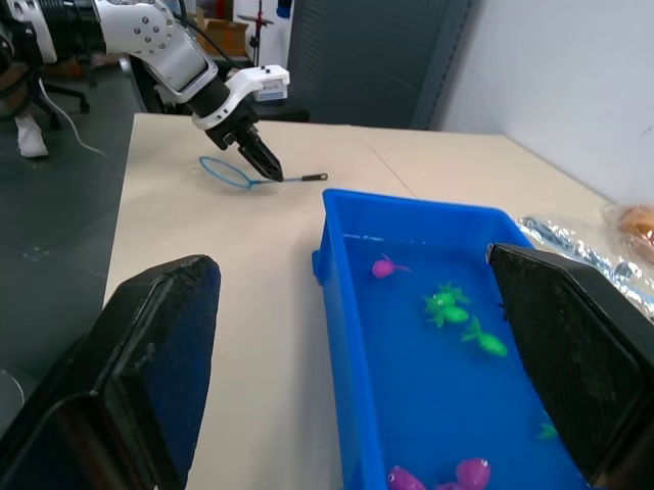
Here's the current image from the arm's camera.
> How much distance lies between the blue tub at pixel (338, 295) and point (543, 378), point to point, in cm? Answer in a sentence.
The blue tub at pixel (338, 295) and point (543, 378) sit about 20.8 centimeters from each other.
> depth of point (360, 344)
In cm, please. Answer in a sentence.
Relative to the camera, point (360, 344) sits at a depth of 24.3 centimeters.
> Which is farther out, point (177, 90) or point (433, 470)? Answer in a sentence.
Between point (177, 90) and point (433, 470), the more distant from the lens is point (177, 90).
